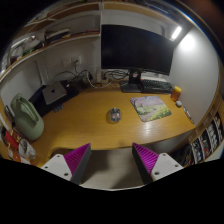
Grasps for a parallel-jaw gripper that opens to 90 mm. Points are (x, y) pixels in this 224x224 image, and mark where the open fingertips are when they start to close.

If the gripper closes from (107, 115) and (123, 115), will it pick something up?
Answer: Yes

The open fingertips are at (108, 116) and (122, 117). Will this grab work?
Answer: Yes

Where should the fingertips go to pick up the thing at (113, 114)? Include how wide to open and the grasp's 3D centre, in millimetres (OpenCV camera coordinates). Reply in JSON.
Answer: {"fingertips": [[108, 115], [122, 115]], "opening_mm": 81, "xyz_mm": [18, 23, 484]}

